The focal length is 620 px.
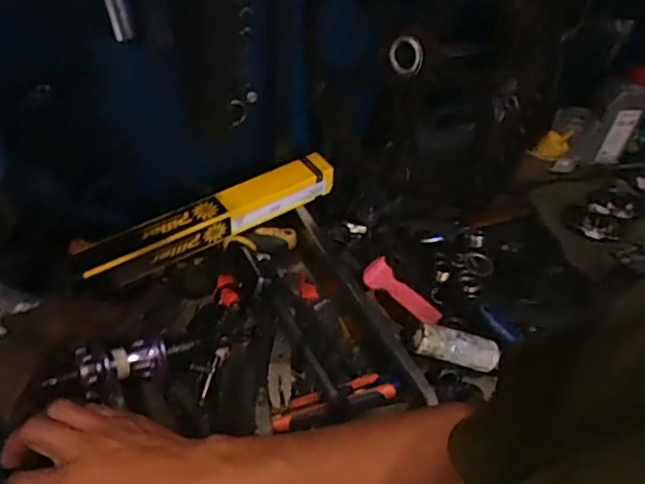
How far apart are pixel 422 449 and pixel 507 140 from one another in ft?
0.758

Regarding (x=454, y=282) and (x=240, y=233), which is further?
(x=454, y=282)

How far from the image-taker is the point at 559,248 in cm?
91.4

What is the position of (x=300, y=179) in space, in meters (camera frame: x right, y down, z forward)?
(-0.028, -0.080, 0.794)

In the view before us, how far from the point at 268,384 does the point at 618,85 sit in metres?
0.793

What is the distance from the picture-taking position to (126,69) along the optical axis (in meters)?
0.633

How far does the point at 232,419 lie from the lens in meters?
0.608

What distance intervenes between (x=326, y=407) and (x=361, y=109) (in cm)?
29.7

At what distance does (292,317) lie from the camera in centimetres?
69.4

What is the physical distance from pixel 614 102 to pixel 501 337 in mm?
486

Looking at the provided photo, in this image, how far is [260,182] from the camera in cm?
77.1

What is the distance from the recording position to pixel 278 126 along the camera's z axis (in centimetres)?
77.9

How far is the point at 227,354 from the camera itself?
2.251 feet

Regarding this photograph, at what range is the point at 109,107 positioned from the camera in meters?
0.647

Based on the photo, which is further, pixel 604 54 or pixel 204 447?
pixel 604 54

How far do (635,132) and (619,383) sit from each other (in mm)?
931

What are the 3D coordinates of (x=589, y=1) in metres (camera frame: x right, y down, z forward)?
(0.372, -0.335, 0.861)

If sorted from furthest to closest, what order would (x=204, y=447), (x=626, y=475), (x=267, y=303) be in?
(x=267, y=303) → (x=204, y=447) → (x=626, y=475)

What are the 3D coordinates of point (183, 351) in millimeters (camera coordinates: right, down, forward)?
(-143, 113, 640)

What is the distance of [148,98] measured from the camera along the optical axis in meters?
0.660

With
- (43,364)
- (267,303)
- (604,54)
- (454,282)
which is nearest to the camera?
(43,364)

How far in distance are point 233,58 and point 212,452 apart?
0.414 metres

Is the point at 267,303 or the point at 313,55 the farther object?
the point at 267,303
